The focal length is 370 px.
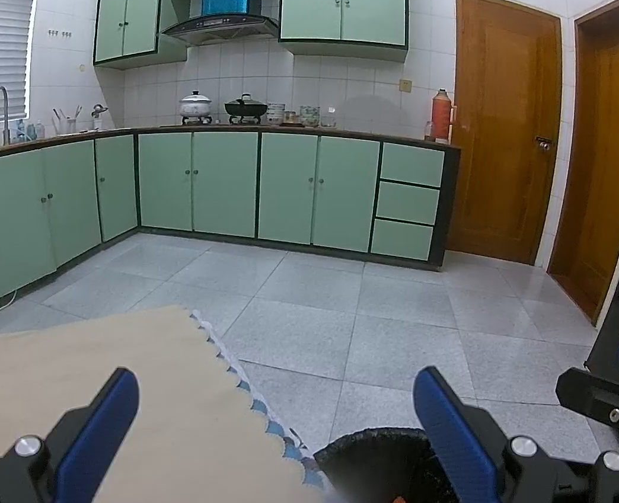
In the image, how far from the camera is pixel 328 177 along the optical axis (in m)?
2.178

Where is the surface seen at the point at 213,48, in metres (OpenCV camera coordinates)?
(-0.737, -1.654, 2.545)

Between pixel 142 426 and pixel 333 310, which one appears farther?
pixel 333 310

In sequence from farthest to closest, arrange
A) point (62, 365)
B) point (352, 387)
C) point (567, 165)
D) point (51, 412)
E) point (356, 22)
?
point (567, 165), point (356, 22), point (352, 387), point (62, 365), point (51, 412)

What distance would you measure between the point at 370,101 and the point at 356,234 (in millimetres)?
1034

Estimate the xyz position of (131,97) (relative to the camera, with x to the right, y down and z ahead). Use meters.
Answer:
(-1.552, -1.418, 2.782)

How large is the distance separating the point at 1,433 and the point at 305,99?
2.690m

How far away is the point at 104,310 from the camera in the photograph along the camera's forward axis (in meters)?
1.480

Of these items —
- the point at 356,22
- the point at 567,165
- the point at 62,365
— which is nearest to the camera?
the point at 62,365

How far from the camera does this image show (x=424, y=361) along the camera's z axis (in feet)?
4.403

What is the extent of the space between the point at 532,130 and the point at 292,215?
6.421 ft

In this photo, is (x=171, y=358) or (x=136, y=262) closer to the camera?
(x=171, y=358)

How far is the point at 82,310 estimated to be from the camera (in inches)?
57.59

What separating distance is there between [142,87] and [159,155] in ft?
3.175

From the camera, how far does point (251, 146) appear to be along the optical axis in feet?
7.230

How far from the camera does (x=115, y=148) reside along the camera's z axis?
2.137 meters

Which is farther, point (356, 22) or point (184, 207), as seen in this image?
point (184, 207)

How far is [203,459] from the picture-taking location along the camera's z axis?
296mm

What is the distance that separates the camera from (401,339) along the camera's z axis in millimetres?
1479

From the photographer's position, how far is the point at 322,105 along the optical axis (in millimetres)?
2560

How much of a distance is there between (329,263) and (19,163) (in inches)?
73.44

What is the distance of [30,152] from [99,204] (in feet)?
2.269

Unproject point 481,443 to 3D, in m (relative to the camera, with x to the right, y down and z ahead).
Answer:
(0.046, 0.048, 0.077)
